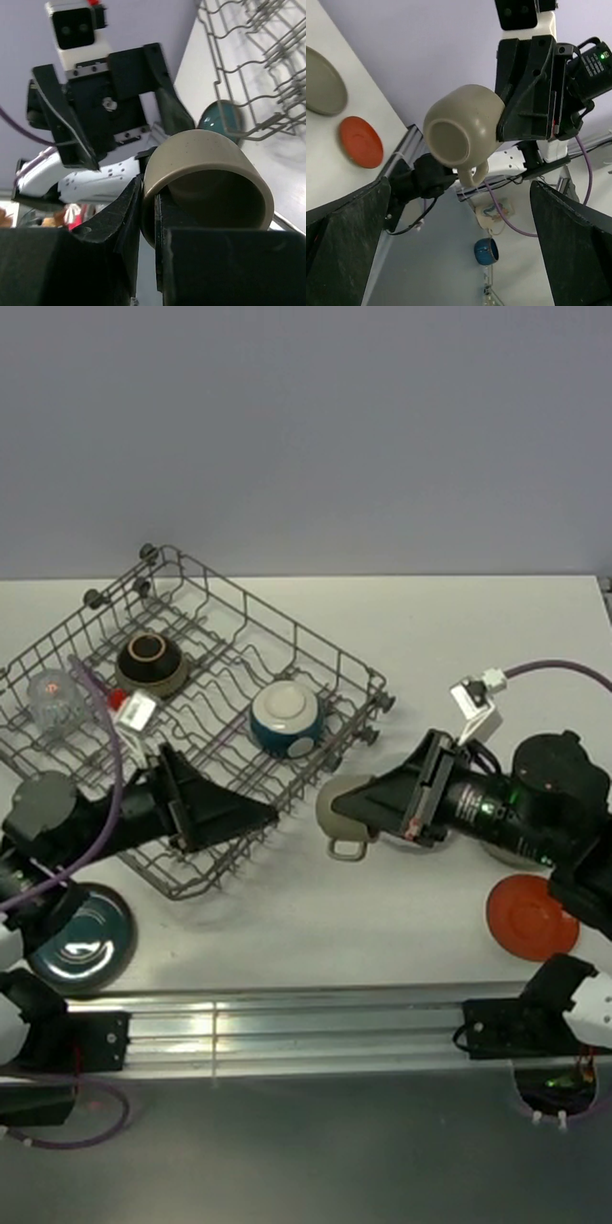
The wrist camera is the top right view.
If I'm looking through this camera, how far away is the mug seen at 460,124? A rough figure will do.
18 cm
i need the depth for the spot at pixel 397,275
A rough figure will do.
49 cm
Report the point-to-point distance between the saucer seen at 360,141 and the grey plate seen at 310,78. A rough figure will do.
15 cm
Is it the case that the spot at pixel 377,105 lies farther from the camera than the spot at pixel 398,236?
yes
Determine the distance from the mug seen at 460,124 to the spot at pixel 377,105. A rough figure will do.
54 cm
Please tell me the depth of the grey plate seen at 310,78 as seen from the camera. A rough figure will do.
48 cm
How far from the camera would you say the spot at pixel 322,9 is? A rough figure will do.
62 cm
What's the range from the camera to the saucer seen at 360,141? A rough figure will do.
53 cm
